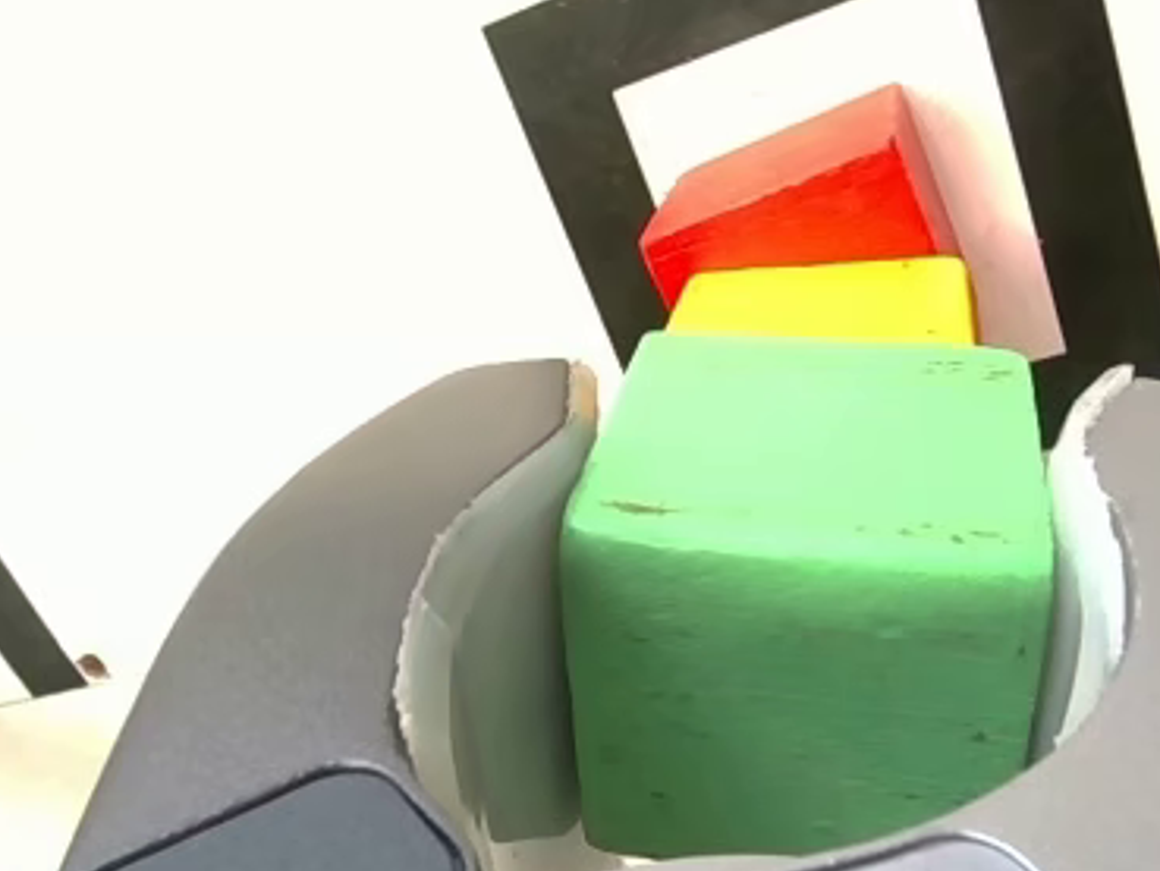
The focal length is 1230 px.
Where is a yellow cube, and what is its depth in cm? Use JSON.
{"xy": [910, 297], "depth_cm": 16.6}
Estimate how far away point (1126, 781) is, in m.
0.06
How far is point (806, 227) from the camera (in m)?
0.18
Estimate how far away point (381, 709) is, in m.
0.08
